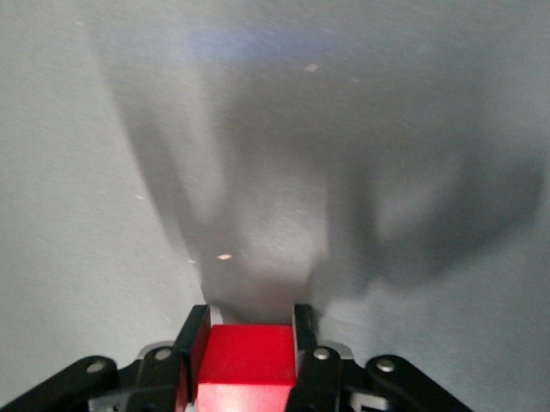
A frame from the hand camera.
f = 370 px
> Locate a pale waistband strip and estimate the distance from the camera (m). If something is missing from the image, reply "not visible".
not visible
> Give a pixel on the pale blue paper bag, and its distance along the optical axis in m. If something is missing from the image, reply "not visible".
not visible
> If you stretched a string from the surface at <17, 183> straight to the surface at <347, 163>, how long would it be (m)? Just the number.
0.131
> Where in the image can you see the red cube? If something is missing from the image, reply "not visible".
<247, 375>
